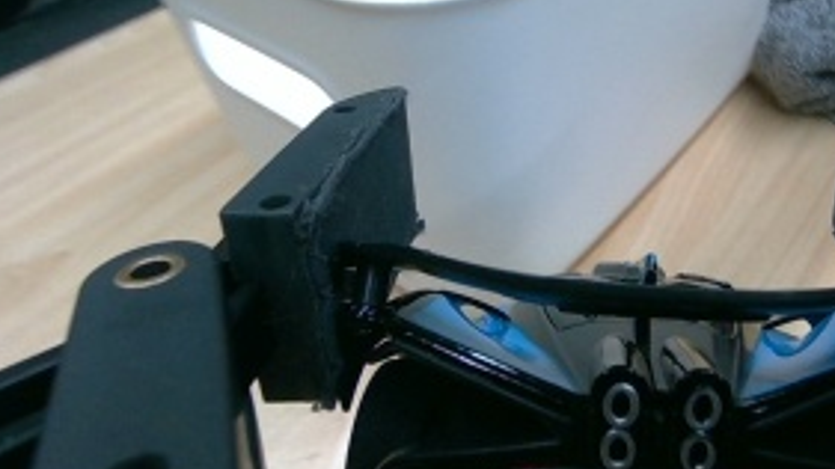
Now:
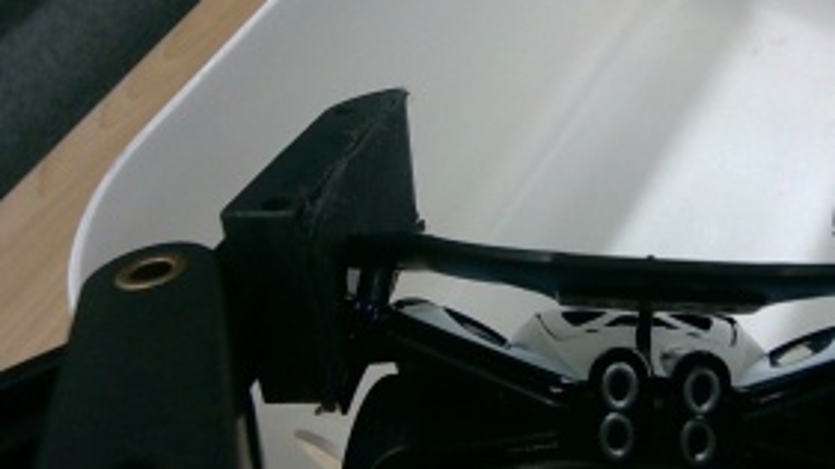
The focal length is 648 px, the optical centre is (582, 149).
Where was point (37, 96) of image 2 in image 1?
hidden
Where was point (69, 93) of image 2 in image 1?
hidden
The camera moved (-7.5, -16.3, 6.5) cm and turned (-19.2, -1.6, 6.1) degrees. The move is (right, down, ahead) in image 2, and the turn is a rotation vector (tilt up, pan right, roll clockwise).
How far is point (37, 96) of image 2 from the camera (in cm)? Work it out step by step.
Match in image 1: hidden, so can't triangulate
Estimated depth ≈ 123.6 cm
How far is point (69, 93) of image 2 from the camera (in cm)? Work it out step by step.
Match in image 1: hidden, so can't triangulate
Estimated depth ≈ 123.1 cm
